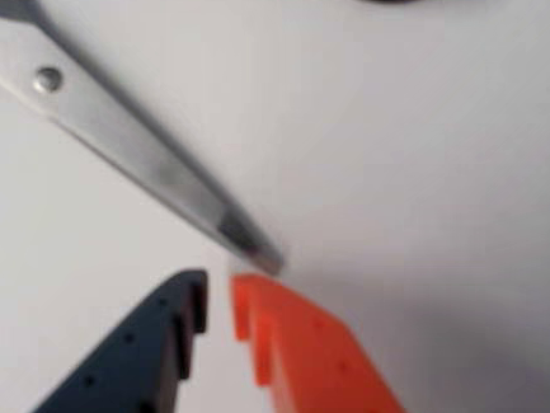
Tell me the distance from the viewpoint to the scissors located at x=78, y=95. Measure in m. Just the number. 0.201
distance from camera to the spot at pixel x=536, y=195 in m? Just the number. 0.215
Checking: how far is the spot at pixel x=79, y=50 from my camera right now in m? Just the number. 0.207
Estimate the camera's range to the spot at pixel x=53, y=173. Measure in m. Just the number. 0.205
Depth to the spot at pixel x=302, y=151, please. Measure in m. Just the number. 0.211
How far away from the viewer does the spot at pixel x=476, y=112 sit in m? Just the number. 0.214
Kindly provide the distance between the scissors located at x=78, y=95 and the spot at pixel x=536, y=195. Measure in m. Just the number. 0.090
